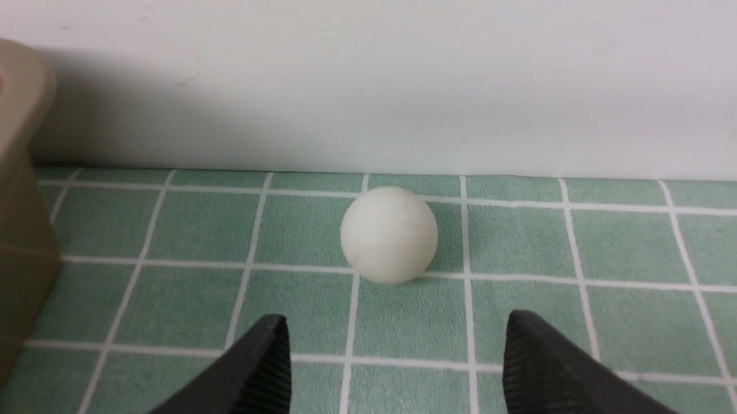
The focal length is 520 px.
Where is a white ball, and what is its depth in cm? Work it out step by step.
Location: (390, 226)
Endpoints: (340, 235), (437, 235)
Size in pixels = 437 - 340 = 97 px
Real size ≈ 4.0 cm
Depth = focal length · real size / size in pixels = 520 · 4.0 / 97 = 21.4 cm
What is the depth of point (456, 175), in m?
0.271
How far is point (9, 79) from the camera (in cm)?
16.9
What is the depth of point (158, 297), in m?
0.225
